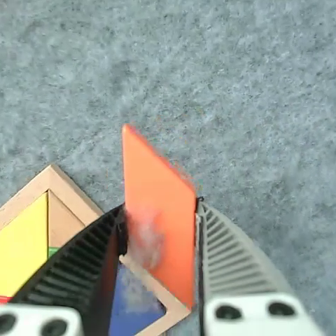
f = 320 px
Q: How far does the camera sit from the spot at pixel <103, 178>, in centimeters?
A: 17.6 centimeters.
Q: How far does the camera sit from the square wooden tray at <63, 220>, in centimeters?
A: 17.3 centimeters.
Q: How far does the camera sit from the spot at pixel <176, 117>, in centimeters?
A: 16.8 centimeters.
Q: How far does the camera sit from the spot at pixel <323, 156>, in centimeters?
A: 17.6 centimeters.
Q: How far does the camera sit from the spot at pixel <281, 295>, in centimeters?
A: 7.9 centimeters.
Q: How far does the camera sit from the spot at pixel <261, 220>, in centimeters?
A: 18.5 centimeters.
